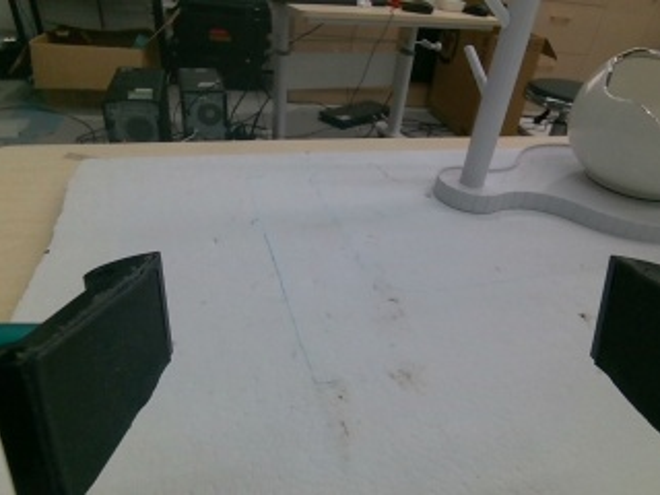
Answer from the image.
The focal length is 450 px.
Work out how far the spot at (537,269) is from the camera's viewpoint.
299 millimetres
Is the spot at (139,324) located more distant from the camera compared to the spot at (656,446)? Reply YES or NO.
NO
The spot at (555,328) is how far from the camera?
251 millimetres
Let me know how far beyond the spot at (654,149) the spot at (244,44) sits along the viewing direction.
2213 millimetres
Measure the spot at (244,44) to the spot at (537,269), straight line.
2607 millimetres
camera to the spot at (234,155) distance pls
402 millimetres
